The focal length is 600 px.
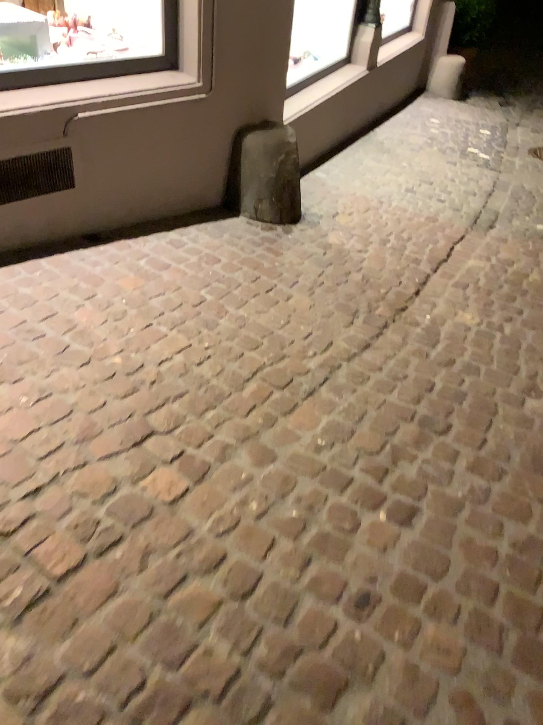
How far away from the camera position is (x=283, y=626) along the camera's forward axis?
4.29 ft

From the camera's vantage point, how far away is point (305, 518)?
5.19 ft

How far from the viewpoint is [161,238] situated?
2.82 metres

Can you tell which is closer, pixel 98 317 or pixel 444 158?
pixel 98 317

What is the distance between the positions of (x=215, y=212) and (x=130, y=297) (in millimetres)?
983

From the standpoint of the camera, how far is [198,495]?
5.29 feet

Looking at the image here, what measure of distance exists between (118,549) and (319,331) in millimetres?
1238

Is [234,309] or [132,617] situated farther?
[234,309]

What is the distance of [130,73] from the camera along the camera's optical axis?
2.69 metres

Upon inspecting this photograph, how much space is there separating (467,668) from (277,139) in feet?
8.39

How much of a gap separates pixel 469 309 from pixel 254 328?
105 cm

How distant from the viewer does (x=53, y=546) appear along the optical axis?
1425 mm

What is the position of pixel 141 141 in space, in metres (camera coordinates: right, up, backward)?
(-0.58, 0.96, -2.69)

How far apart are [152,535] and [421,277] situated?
198 centimetres

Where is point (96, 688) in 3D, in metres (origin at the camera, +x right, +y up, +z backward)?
(-0.34, -0.65, -1.17)

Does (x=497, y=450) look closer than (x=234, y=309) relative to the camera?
Yes

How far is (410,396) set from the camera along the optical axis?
2.09 meters

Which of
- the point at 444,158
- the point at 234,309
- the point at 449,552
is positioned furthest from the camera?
the point at 444,158

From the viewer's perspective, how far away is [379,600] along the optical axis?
1385mm

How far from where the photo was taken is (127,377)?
1979mm

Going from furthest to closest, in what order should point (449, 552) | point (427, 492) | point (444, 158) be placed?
point (444, 158), point (427, 492), point (449, 552)

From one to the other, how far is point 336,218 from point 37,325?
6.28 feet

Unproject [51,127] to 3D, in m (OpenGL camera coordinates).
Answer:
(-0.87, 0.90, -2.38)
